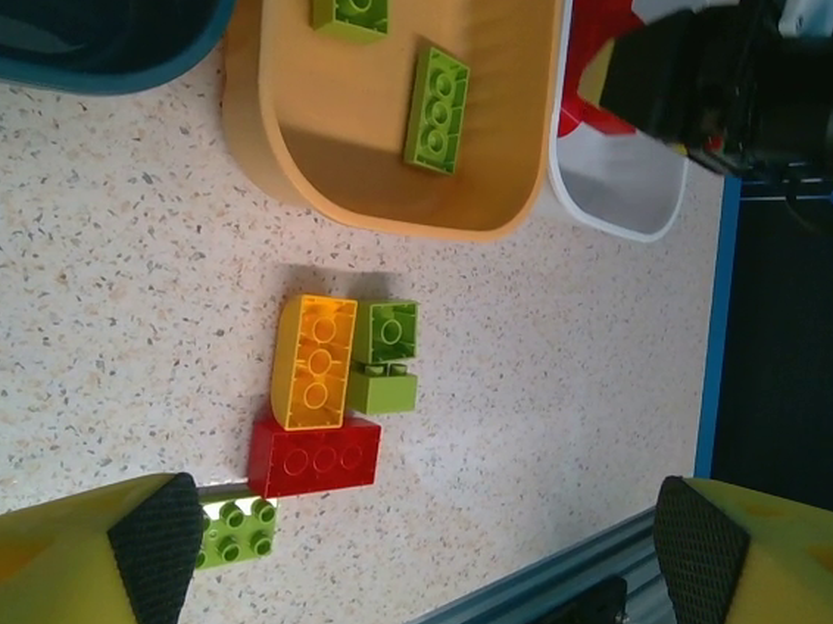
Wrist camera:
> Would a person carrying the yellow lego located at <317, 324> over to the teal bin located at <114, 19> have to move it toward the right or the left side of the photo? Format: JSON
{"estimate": "left"}
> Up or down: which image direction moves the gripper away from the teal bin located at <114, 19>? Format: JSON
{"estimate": "down"}
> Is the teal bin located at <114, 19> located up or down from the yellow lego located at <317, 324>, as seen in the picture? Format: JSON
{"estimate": "up"}
